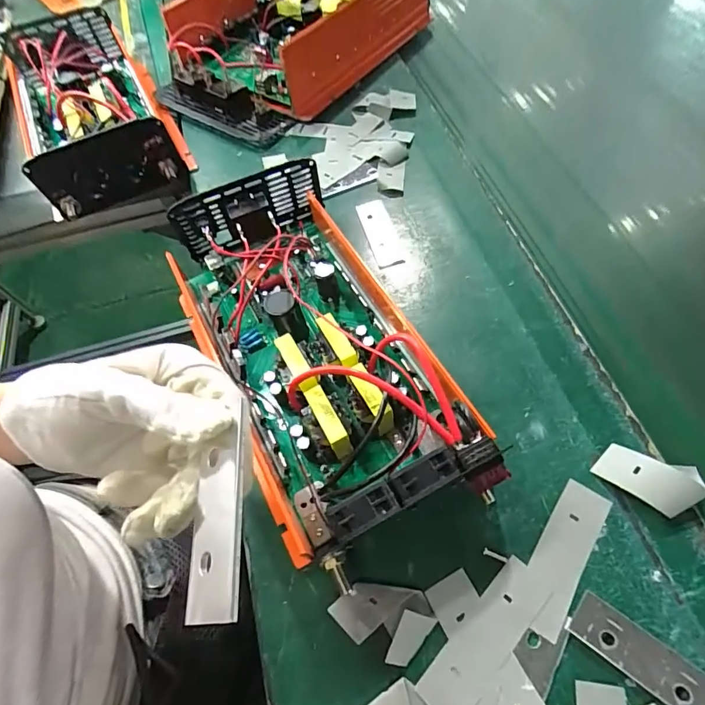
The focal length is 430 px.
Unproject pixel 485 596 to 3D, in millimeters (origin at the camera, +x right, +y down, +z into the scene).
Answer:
(81, 148, 246)

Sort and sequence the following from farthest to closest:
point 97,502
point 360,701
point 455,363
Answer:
1. point 97,502
2. point 455,363
3. point 360,701

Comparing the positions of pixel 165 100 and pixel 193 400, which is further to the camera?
pixel 165 100

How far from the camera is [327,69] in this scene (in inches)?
18.85

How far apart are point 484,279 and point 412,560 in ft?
0.76

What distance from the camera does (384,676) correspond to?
0.763ft

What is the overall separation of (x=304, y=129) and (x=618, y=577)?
50.2 cm

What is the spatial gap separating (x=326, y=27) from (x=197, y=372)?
16.45 inches

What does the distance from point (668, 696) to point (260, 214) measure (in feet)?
1.35

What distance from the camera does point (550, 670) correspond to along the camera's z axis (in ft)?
0.73

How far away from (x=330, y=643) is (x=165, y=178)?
0.45m

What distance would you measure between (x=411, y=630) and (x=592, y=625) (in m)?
0.10

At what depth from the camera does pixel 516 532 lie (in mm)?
263

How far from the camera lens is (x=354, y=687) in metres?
0.23

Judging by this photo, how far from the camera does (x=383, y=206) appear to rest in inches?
16.59

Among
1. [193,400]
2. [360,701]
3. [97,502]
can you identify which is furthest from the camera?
[97,502]

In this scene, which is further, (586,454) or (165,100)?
(165,100)

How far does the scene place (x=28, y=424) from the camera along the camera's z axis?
0.21 meters

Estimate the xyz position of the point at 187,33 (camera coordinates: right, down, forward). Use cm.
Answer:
(-19.2, -37.5, 53.5)

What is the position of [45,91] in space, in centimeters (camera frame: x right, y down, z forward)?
(-36.1, -30.8, 54.3)

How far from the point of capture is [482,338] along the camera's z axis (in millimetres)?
337

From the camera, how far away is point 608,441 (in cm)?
28.3

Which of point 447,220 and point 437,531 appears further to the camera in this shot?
point 447,220
